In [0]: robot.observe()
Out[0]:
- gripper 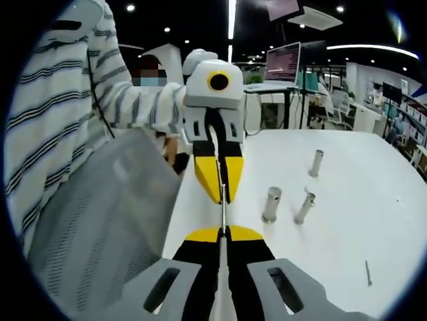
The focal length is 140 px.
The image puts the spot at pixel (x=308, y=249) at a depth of 15.2 centimetres.
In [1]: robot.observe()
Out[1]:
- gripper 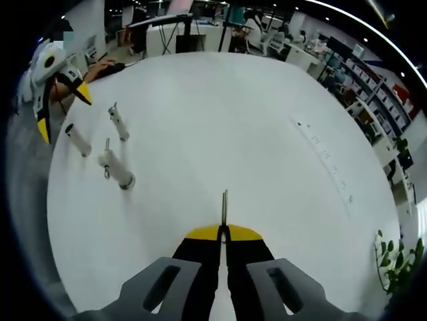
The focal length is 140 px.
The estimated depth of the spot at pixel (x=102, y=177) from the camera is 15.5 centimetres.
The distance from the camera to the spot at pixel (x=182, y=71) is 33.0 centimetres.
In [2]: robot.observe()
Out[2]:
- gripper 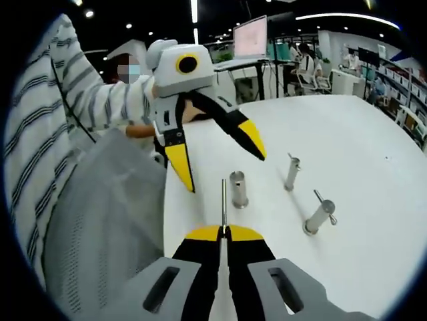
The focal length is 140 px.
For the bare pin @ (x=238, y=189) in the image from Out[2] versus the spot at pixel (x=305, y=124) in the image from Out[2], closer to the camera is the bare pin @ (x=238, y=189) in the image from Out[2].
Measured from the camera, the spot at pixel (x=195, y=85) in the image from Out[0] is 15.2 centimetres away.
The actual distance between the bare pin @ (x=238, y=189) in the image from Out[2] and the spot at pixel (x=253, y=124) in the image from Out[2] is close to 8.2 centimetres.
